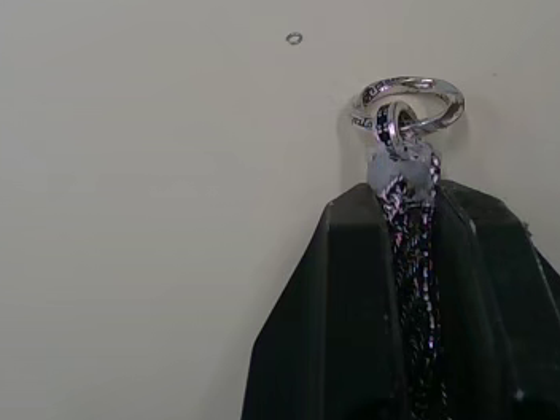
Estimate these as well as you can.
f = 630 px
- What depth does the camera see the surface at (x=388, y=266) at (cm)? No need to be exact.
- around 7 centimetres
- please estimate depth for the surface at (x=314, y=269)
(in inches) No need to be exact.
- around 3 inches
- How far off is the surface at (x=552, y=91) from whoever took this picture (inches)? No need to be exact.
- around 4 inches
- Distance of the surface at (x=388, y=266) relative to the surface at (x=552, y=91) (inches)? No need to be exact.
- around 2 inches
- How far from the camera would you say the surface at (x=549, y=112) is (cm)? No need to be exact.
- around 10 centimetres
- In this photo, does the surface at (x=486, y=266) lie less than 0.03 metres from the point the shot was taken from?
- no
